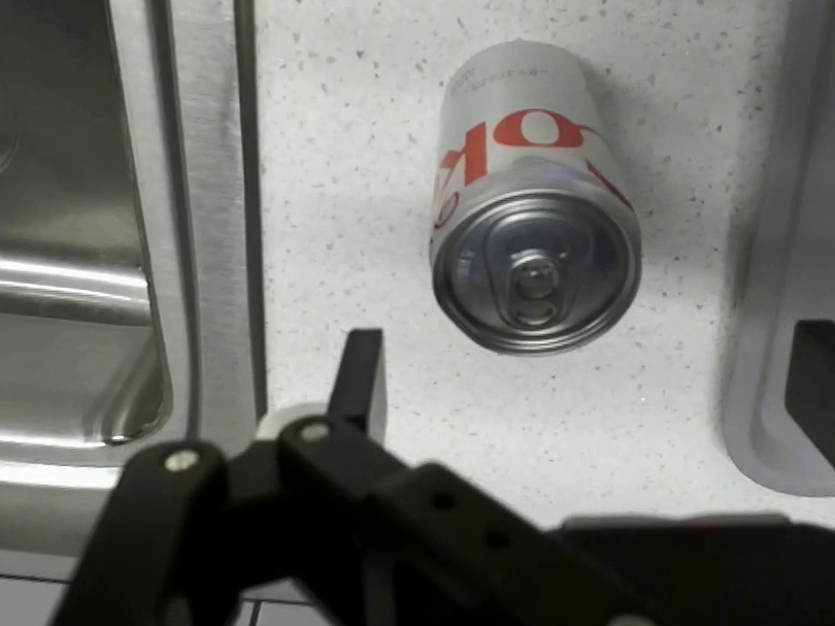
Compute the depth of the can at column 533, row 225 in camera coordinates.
18.7 cm
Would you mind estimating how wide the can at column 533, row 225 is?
5.3 cm
